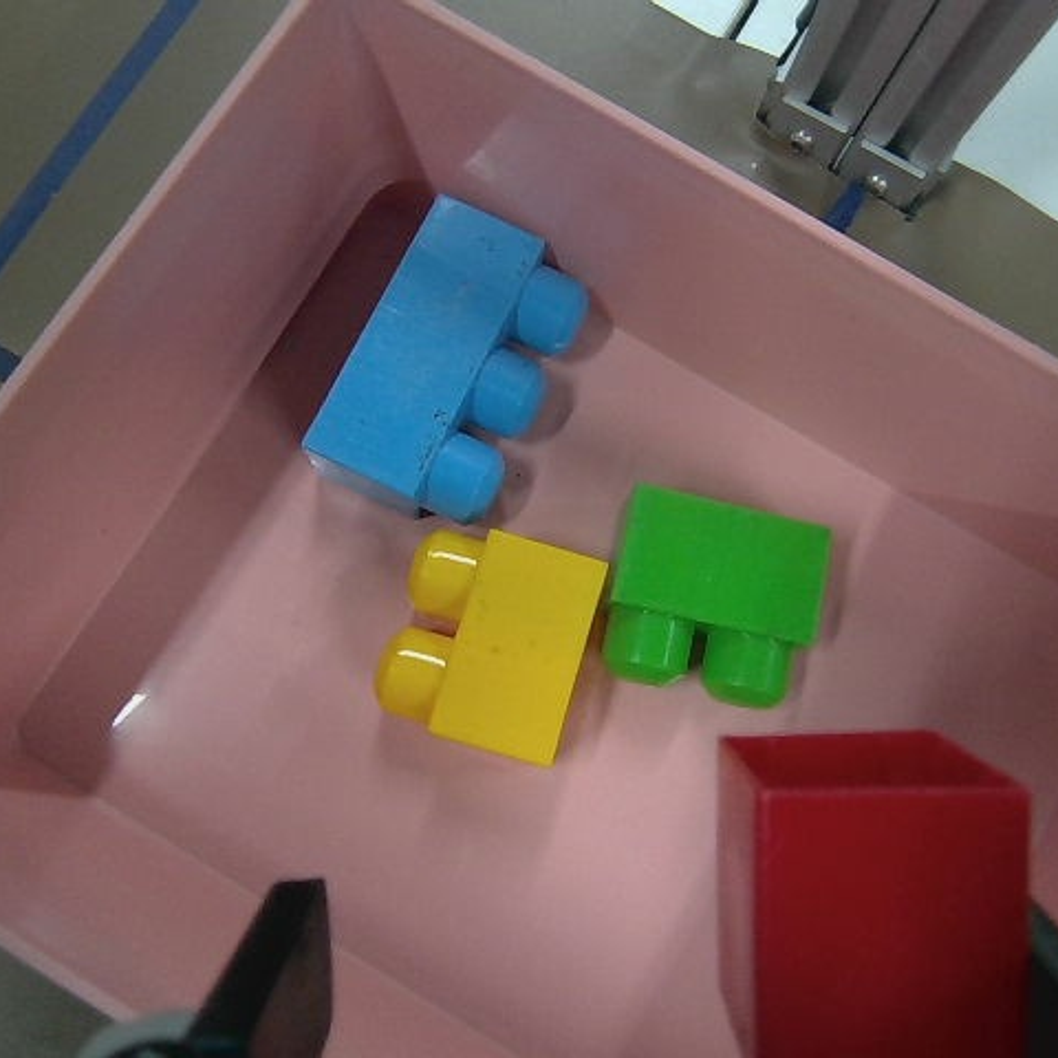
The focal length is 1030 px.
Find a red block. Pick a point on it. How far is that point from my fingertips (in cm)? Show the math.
Where the fingertips would meet: pixel (635, 898), depth ≈ 16.0 cm
Red block: pixel (871, 858), depth ≈ 12.5 cm
Ahead = object depth - fingertip depth = 12.5 - 16.0 = -3.5 cm
Right of the fingertips ≈ 2.6 cm
Down from the fingertips ≈ -1.8 cm
Straight-line distance = √(ahead² + right² + down²) = √((-3.5)² + 2.6² + (-1.8)²) = 4.7 cm
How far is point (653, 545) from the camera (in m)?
0.309
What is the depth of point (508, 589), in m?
0.304
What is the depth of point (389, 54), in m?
0.290
